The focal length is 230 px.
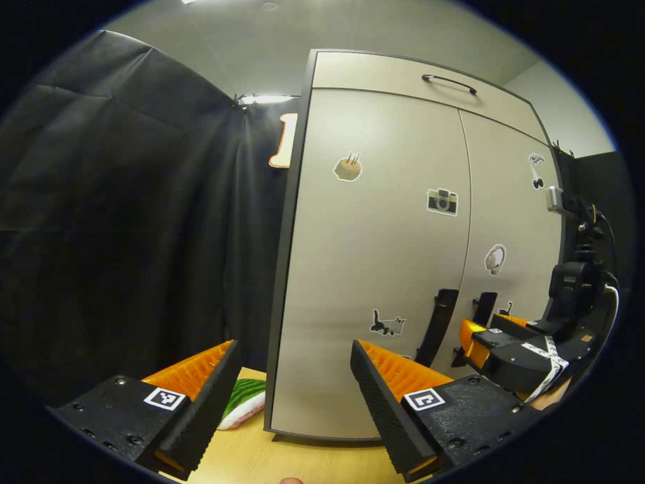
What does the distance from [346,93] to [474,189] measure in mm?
251

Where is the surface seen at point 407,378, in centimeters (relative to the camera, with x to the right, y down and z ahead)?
(4.5, 7.7, 8.9)

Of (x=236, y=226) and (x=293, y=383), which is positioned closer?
(x=293, y=383)

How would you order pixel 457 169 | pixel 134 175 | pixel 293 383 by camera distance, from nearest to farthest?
pixel 457 169
pixel 293 383
pixel 134 175

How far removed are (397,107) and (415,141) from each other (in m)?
0.072

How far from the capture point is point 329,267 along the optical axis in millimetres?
290

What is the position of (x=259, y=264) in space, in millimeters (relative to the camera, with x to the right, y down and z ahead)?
(-254, 104, 892)

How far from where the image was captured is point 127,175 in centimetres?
36.7

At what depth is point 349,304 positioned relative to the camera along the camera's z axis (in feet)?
0.950

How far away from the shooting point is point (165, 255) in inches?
21.72

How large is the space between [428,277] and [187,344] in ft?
2.787

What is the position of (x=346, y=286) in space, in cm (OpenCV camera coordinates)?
(3.3, 6.5, 28.9)

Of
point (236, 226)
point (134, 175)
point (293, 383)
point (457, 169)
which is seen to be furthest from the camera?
point (236, 226)

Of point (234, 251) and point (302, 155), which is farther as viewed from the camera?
point (234, 251)

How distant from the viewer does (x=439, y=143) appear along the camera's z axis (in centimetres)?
27.4

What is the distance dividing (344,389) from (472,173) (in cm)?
42.7

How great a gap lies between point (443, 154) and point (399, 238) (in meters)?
0.158

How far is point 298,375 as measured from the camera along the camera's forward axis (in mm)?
300

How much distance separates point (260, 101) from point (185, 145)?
0.541 meters

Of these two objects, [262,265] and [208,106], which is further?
[262,265]

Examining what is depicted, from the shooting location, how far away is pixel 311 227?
0.290 metres

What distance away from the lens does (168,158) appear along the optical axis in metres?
0.500

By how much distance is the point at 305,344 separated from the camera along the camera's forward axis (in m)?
0.297
